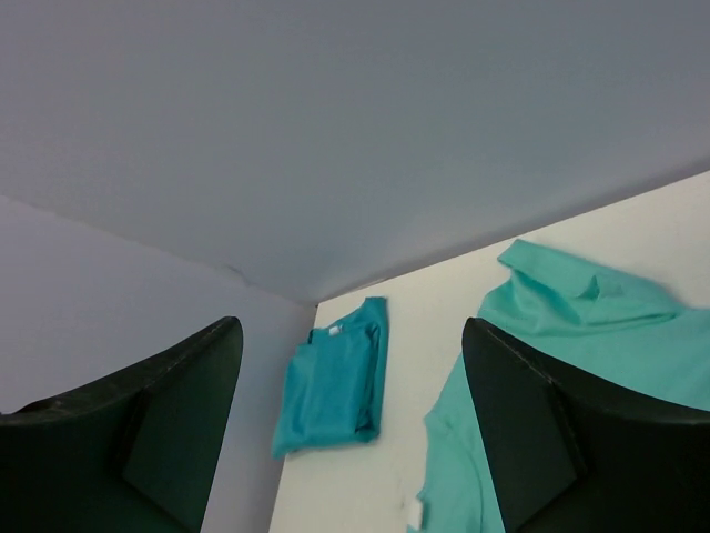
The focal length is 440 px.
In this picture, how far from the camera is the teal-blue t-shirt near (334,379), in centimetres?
56cm.

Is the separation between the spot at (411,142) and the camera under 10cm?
No.

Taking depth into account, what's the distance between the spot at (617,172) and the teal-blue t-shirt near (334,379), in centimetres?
39cm.

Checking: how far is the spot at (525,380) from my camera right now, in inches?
4in.

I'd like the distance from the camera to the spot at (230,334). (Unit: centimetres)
14cm.

